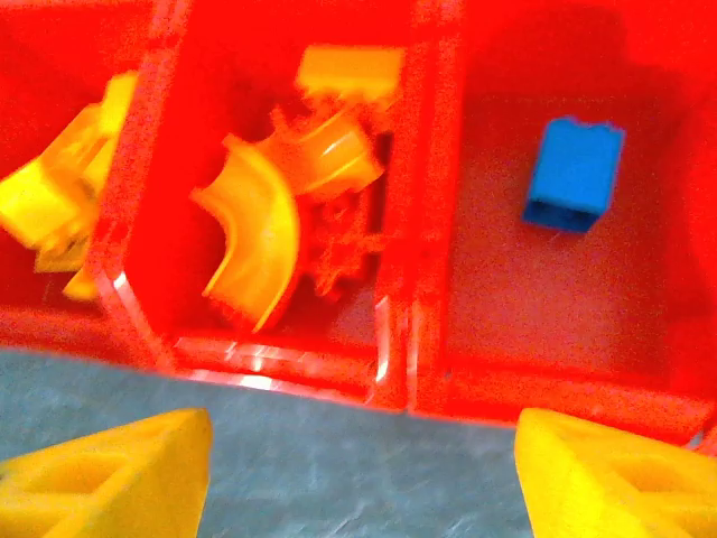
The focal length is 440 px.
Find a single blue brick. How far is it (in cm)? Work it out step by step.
Position in the image: (573, 173)
Endpoints: (561, 230), (587, 123)
Size in pixels = √((587 - 561)² + (230 - 123)²) = 110 px
Real size ≈ 5.1 cm
Depth = focal length · real size / size in pixels = 440 · 5.1 / 110 = 20.4 cm
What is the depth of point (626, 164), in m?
0.22
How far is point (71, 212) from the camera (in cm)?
22.5
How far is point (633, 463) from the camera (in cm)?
7.0
